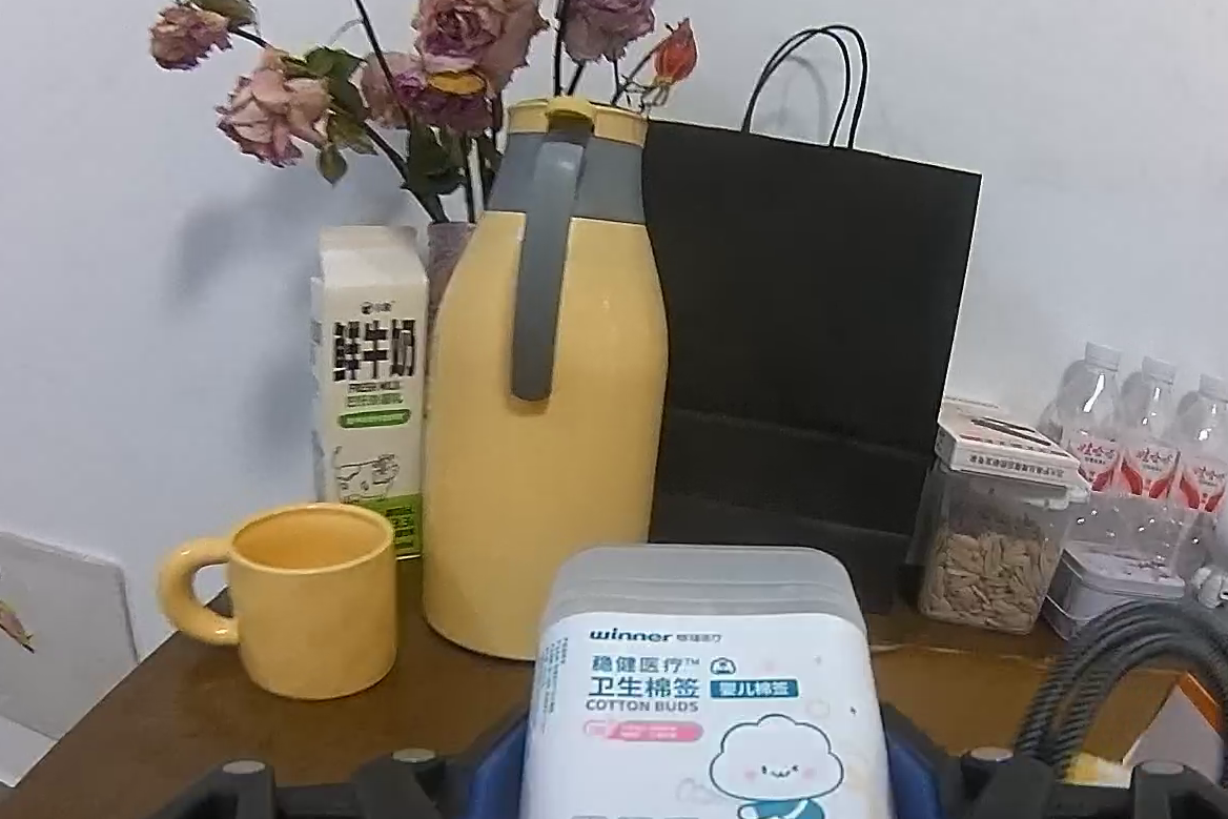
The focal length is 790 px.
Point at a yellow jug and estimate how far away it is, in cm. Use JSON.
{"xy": [550, 347], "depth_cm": 36.3}
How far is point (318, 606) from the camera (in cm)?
35.9
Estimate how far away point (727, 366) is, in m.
0.541
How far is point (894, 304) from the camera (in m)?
0.511
